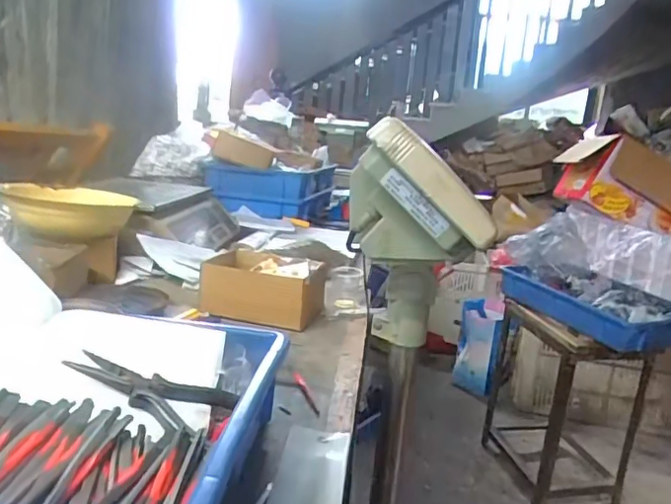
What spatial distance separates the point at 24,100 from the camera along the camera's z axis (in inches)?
49.79

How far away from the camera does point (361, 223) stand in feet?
1.945

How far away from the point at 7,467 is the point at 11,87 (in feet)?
3.872

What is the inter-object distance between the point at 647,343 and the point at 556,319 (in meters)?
0.209

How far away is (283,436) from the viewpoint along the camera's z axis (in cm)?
47.8

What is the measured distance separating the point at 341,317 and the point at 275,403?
0.828 feet

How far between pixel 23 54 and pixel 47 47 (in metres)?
0.057

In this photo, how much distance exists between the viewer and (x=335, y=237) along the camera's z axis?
1364 millimetres

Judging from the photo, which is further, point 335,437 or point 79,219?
point 79,219

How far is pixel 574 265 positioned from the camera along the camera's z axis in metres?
1.518

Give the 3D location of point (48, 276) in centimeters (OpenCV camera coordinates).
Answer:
(-35.3, 3.0, 68.2)

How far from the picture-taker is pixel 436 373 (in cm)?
204.6

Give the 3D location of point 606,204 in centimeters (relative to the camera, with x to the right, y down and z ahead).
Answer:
(85.6, -15.1, 175.1)

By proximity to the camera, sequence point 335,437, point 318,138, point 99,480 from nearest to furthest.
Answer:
point 99,480 < point 335,437 < point 318,138

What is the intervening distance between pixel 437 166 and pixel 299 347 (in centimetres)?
27.8

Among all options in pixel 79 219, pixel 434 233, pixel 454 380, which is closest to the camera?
pixel 434 233

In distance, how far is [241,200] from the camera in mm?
1413

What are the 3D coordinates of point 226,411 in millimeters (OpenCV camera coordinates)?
(-94, 138, 479)

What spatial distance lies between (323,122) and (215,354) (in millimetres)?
2089

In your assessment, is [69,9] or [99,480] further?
[69,9]

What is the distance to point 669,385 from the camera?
1.695m

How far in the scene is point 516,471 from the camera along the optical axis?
60.19 inches

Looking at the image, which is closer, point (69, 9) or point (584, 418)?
point (69, 9)
